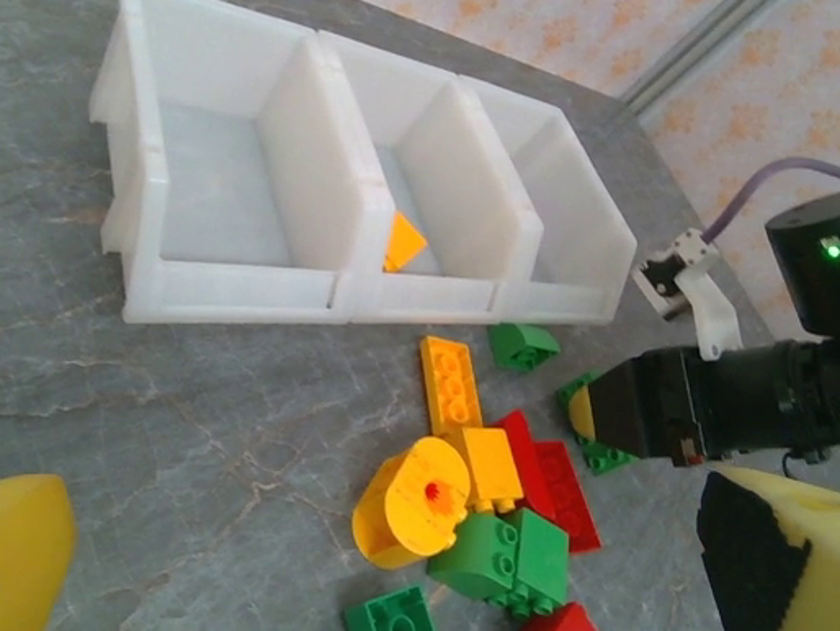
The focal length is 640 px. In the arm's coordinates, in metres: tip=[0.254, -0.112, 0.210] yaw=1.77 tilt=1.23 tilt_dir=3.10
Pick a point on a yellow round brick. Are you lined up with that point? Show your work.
Yellow round brick: at (422, 497)
Spot straight below the gripper: below the picture
Offset right in the picture ~ 0.133 m
Offset up in the picture ~ 0.082 m
Picture right, in the arm's axes = (cos(yaw), sin(yaw)) = (cos(1.77), sin(1.77)) = (-0.198, 0.980)
Picture up, in the arm's axes = (-sin(yaw), cos(yaw)) = (-0.980, -0.198)
Move = offset right * picture right + offset up * picture up = 0.133 * (-0.198, 0.980) + 0.082 * (-0.980, -0.198) = (-0.107, 0.114) m
Goal = tip + move = (0.254, -0.112) + (-0.107, 0.114) = (0.147, 0.002) m
Length of the move = sqrt((-0.107)**2 + 0.114**2) = 0.156 m
Lined up (within 0.02 m)? 0.156 >= 0.02, so no
